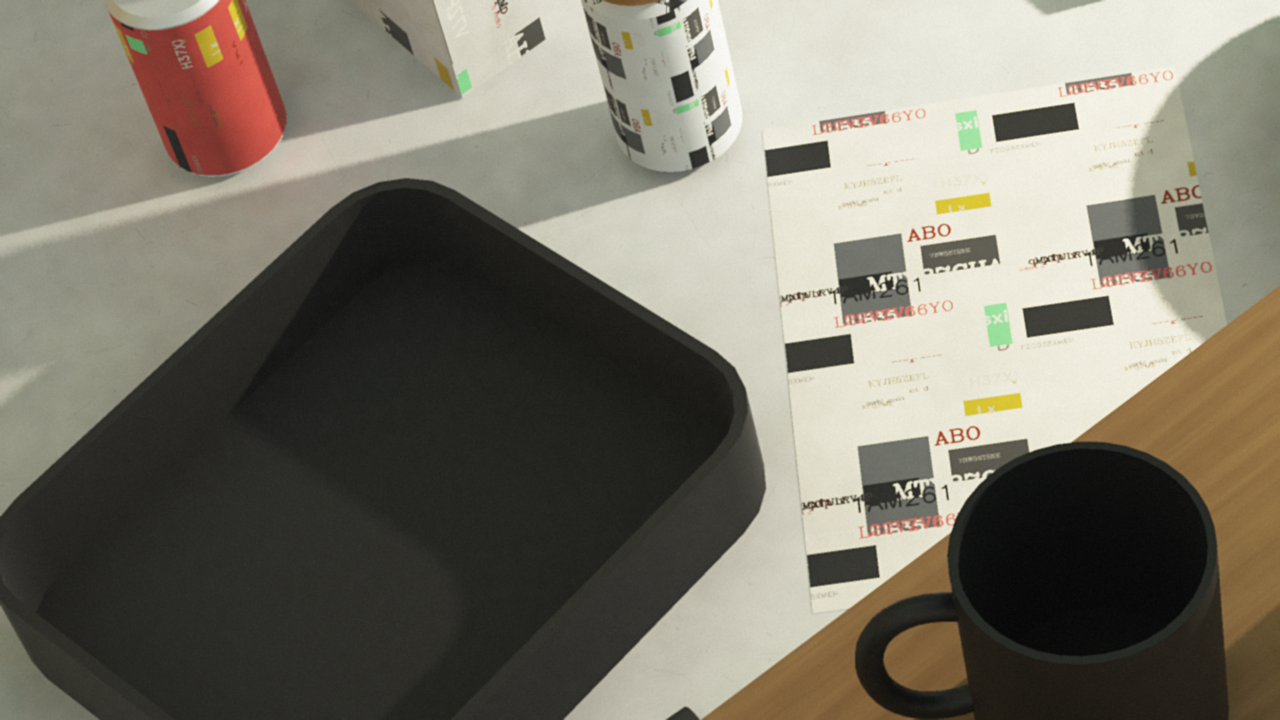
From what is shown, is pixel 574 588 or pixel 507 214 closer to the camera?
pixel 574 588

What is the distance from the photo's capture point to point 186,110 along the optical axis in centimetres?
182.3

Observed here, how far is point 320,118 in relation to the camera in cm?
188.2

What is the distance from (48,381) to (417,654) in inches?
10.68

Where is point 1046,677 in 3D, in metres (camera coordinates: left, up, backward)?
(-0.132, -0.103, -1.162)

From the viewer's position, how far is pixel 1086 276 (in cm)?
173.4

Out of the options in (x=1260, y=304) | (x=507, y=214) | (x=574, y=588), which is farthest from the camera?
(x=507, y=214)

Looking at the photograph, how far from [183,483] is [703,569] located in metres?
0.267

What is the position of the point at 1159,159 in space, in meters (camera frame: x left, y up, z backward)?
(-0.256, 0.099, -1.770)

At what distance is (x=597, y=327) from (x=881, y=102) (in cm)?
20.6

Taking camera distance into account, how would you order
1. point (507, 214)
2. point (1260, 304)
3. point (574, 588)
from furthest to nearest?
point (507, 214)
point (574, 588)
point (1260, 304)

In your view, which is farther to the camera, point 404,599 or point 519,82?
point 519,82

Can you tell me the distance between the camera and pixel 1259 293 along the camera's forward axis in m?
1.711

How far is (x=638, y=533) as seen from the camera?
161.1 centimetres

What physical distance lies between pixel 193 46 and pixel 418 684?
0.355 metres

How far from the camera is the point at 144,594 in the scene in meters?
1.709

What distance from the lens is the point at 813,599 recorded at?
1647 millimetres

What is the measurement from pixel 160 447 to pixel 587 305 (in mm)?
219

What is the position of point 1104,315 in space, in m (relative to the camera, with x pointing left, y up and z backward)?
(-0.222, 0.021, -1.718)

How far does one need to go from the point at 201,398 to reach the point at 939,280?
1.192 feet

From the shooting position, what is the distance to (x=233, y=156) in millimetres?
1853

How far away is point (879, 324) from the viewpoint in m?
1.737
